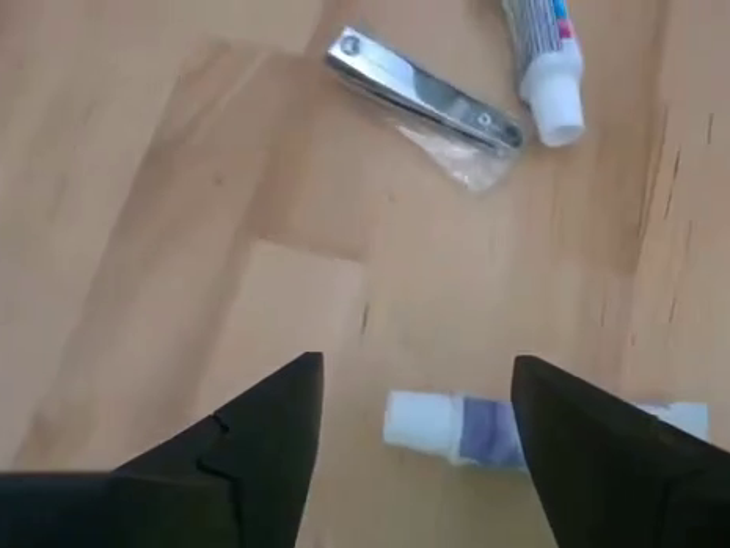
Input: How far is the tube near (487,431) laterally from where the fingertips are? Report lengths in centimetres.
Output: Right: 1.9 centimeters
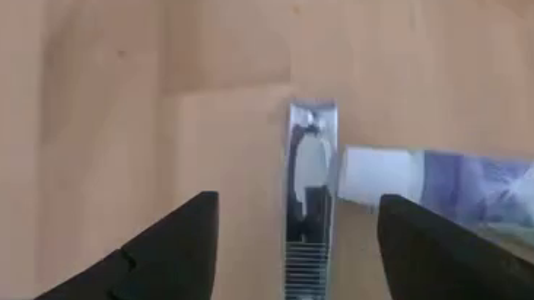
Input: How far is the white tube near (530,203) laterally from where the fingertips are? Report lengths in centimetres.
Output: Right: 5.9 centimeters
